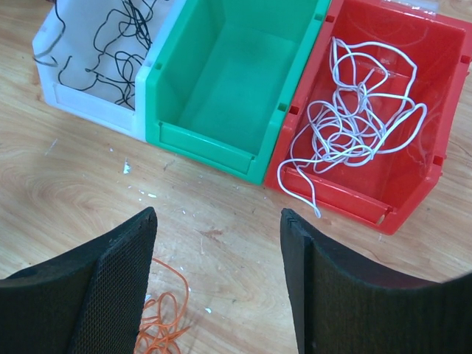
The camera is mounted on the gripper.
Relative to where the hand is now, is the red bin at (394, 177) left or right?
Hmm, right.

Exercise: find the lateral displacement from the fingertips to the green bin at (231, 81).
Best guess: 0.6 cm to the right.

